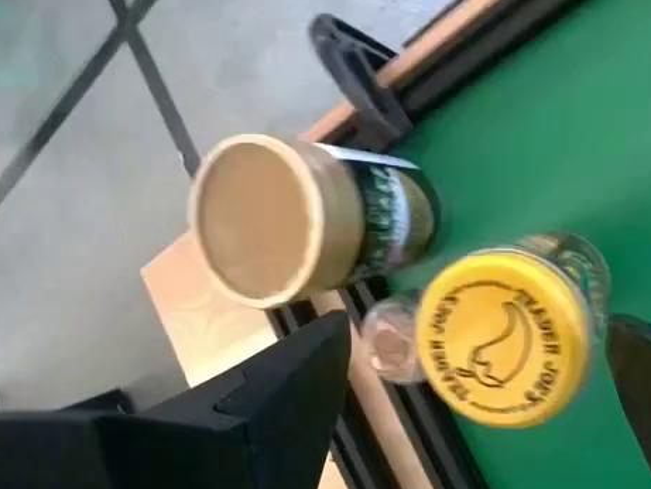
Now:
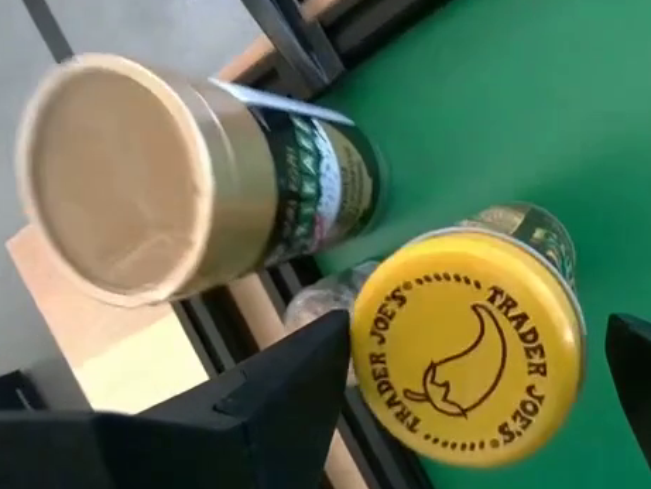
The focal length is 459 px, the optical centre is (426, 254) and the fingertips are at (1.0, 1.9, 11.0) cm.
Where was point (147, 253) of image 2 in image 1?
[273, 270]
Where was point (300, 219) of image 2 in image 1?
[378, 245]
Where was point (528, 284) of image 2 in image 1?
[545, 287]
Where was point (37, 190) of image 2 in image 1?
[201, 227]
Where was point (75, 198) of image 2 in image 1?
[227, 231]
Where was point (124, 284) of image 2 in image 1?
[257, 292]
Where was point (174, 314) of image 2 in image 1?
[270, 326]
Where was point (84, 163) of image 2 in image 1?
[233, 207]
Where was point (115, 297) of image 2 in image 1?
[250, 301]
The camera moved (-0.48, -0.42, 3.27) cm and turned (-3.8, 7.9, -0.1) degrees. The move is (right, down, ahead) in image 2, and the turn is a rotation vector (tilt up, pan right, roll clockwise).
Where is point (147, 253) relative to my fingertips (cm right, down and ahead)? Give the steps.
In image 1: (273, 270)
Lens distortion: small
With the camera's turn undone = (273, 270) rotated by (3.8, -7.9, 0.1) degrees = (199, 239)
Parallax in x = 199 − 147 = 52 px
Pixels from centre = 199 − 426 = -227 px
Depth = (focal length × move right − pixels from centre × move ahead) / parallax = (459 × (-0.48) − (-227) × 3.27) / 52 = (-220.32 − (-742.29)) / 52 = 521.97 / 52 = 10.0 cm
Right of the camera = (x − centre x) × depth / focal length = (147 − 426) × 10.0 / 459 = -6.1 cm
Down from the camera = (y − centre y) × depth / focal length = (253 − 254) × 10.0 / 459 = 0.0 cm
Offset = (right, down, depth) − fingertips = (-6.1, 0.0, 10.0) − (1.0, 1.9, 11.0) = (-7.1, -1.9, -1.0) cm
Is that point where the fingertips would close? no
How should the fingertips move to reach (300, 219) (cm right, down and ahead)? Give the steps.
In image 1: (378, 245)
Lens distortion: small, but the point shifts too little to triangulate reliably
Depth ≈ 12.4 cm
Right of the camera = (x − centre x) × depth / focal length = (300 − 426) × 12.4 / 459 = -3.4 cm
Down from the camera = (y − centre y) × depth / focal length = (219 − 254) × 12.4 / 459 = -0.9 cm
Offset = (right, down, depth) − fingertips = (-3.4, -0.9, 12.4) − (1.0, 1.9, 11.0) = (-4.4, -2.8, 1.4) cm
Is that point where the fingertips would close? no
